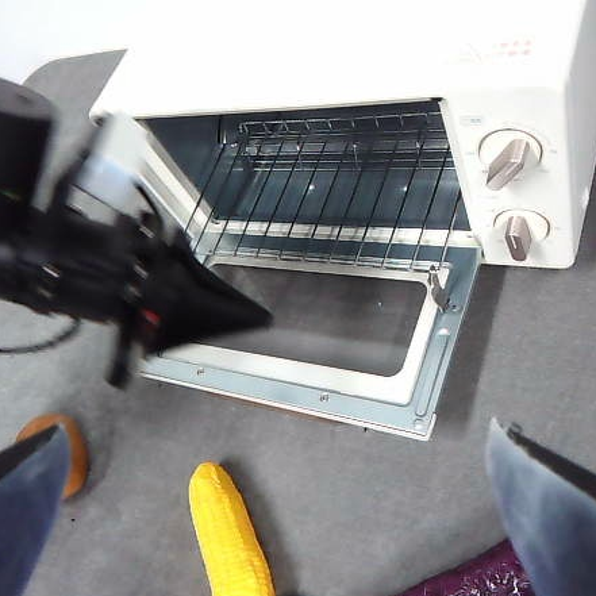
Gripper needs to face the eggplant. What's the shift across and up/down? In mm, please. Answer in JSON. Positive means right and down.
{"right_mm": 123, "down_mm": 217}

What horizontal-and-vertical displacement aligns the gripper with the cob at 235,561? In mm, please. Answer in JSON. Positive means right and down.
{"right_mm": -35, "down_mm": 244}

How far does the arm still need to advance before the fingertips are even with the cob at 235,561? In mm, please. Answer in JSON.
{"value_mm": 228}

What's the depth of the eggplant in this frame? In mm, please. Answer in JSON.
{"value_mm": 378}

